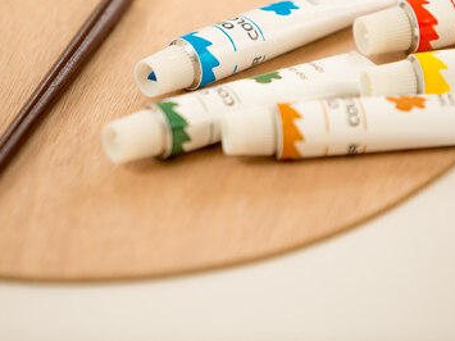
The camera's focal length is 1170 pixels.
Question: Looking at this photo, what's the depth of the paint tube cap located at column 388, row 80? Use a full sentence.
Answer: The paint tube cap located at column 388, row 80 has a depth from the camera of 35.5 cm.

Question: How far is the white tube cap located at column 133, row 137 located from the white paint tube located at column 381, row 124? Use a full sentence.
Answer: distance from the white tube cap located at column 133, row 137 to the white paint tube located at column 381, row 124 is roughly 7.2 cm

Question: please estimate depth for the paintbrush
Use a full sentence.
Answer: Relative to the camera, the paintbrush sits at a depth of 36.7 cm.

